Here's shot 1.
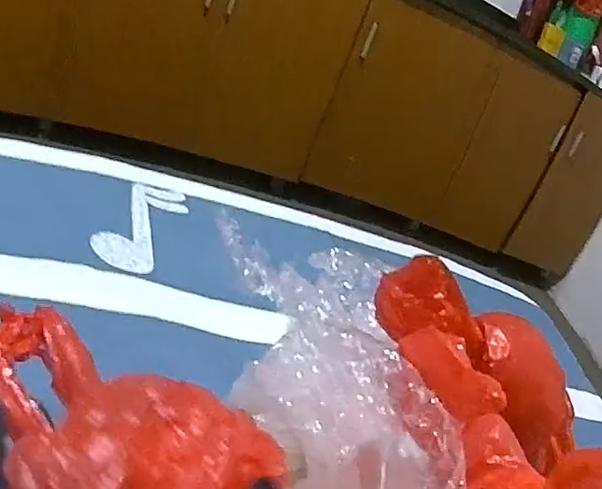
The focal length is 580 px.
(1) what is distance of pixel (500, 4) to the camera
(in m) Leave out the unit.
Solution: 2.07
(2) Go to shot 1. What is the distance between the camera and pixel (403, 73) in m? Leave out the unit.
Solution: 1.59
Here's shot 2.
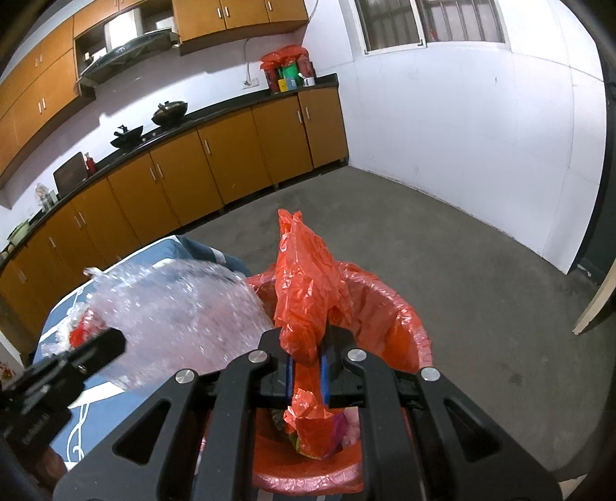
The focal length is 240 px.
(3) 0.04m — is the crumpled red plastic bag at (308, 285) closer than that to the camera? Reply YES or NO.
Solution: NO.
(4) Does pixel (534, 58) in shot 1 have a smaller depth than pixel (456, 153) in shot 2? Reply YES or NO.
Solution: NO.
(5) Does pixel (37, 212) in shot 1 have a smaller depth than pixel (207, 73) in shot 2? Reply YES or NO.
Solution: YES.
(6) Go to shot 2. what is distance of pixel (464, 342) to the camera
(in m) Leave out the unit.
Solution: 0.63
